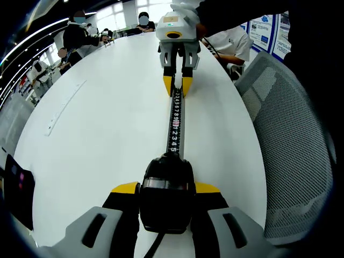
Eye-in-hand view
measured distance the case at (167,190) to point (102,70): 55.3 centimeters
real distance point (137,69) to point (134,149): 31.3 centimeters
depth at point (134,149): 18.7 centimeters
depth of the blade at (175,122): 21.0 centimeters
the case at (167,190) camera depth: 7.5 centimeters
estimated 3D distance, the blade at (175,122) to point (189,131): 3.0 centimeters
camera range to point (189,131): 20.6 centimeters
